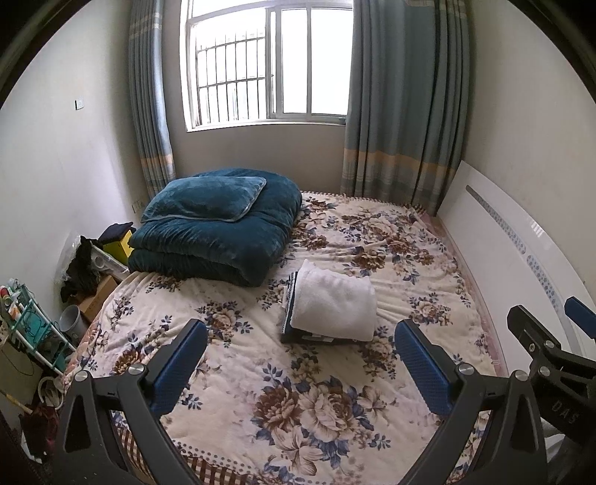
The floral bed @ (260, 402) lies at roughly 53.9 centimetres from the camera.
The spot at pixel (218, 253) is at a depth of 78.9 centimetres.
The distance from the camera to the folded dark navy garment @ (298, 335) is 66.8 centimetres.
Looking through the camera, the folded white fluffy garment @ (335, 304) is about 62.6 centimetres away.
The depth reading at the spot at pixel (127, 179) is 168.6 centimetres.
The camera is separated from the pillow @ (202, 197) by 96.7 centimetres.
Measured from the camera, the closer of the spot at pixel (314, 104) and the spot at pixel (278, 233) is the spot at pixel (278, 233).
